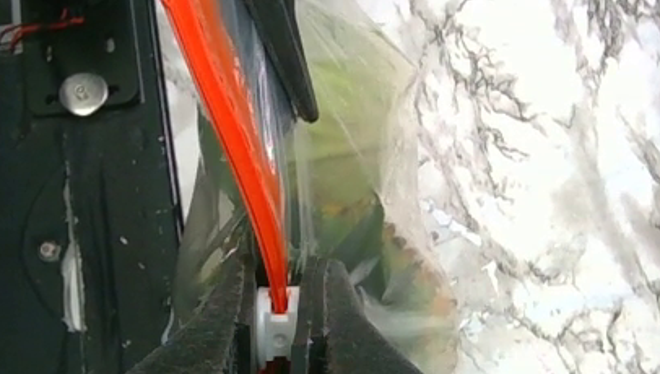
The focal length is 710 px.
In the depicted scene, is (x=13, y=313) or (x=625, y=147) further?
(x=625, y=147)

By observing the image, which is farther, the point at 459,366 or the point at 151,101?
the point at 151,101

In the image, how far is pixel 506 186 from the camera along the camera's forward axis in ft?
1.440

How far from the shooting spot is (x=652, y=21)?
48.0 cm

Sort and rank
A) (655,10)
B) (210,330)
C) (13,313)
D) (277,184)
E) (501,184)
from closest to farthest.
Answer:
(210,330) → (277,184) → (13,313) → (501,184) → (655,10)

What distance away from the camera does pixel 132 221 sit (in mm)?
420

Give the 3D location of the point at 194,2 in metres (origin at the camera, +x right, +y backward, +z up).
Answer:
(-0.023, -0.119, 0.031)

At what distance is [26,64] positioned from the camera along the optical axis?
44.3 cm

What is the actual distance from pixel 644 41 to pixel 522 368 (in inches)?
9.34

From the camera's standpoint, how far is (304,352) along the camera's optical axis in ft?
0.308

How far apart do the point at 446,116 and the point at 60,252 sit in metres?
0.250

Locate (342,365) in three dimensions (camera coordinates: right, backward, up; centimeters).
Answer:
(0.1, -8.7, -2.2)

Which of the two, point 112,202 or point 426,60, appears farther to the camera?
point 426,60

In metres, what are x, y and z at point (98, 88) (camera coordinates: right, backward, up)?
(-0.144, -0.437, 0.061)

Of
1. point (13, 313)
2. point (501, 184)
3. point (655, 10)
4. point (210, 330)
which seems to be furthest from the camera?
point (655, 10)

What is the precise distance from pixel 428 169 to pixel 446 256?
5.5cm

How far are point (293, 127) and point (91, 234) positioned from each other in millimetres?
292

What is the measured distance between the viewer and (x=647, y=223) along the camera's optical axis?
436mm

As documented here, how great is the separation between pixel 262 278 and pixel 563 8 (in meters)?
0.413

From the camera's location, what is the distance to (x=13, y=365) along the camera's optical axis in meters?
0.390

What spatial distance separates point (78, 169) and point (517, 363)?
0.284m

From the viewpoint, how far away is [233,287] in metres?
0.121

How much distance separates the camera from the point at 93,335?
39.8 centimetres
